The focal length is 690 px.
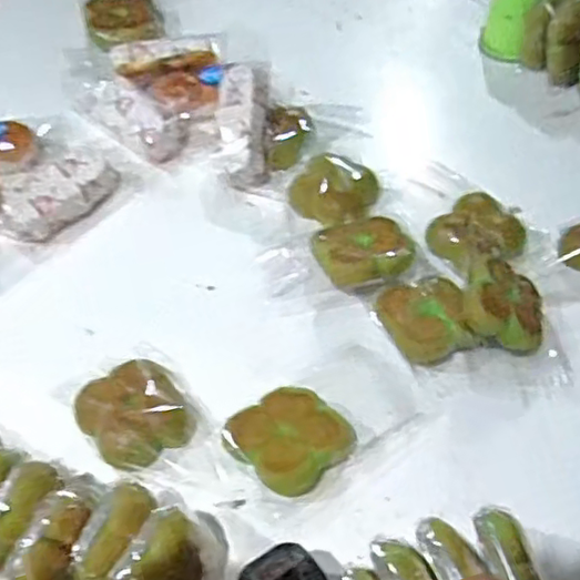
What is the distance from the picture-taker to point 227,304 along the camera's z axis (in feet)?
2.647

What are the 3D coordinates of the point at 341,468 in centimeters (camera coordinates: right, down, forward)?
(5.1, 17.9, 67.0)

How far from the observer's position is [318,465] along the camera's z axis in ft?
2.181

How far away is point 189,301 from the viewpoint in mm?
818

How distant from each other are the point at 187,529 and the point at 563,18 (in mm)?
834

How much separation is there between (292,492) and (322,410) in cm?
8.8

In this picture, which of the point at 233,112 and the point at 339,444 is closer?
the point at 339,444

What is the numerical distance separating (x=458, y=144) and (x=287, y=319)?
18.87 inches

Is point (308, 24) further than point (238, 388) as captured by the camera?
Yes

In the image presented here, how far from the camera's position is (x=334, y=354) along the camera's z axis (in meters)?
0.761

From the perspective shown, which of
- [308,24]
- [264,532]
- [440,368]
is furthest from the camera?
[308,24]

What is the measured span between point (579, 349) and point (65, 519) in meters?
0.542

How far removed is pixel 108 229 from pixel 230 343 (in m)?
0.233

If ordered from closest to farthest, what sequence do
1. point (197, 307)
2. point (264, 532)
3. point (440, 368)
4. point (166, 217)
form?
1. point (264, 532)
2. point (440, 368)
3. point (197, 307)
4. point (166, 217)

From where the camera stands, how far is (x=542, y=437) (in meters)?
0.680

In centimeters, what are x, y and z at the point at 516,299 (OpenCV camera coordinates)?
(24.0, 1.3, 73.2)

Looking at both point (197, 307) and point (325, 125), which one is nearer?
point (197, 307)

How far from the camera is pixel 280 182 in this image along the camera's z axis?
36.80 inches

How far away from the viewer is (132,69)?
3.276 feet

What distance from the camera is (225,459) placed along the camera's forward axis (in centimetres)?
68.2

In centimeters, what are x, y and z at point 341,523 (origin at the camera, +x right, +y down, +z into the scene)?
(4.9, 22.5, 63.6)

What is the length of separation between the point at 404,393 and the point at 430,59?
60.0cm

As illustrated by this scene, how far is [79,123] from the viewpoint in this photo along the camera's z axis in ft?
3.214
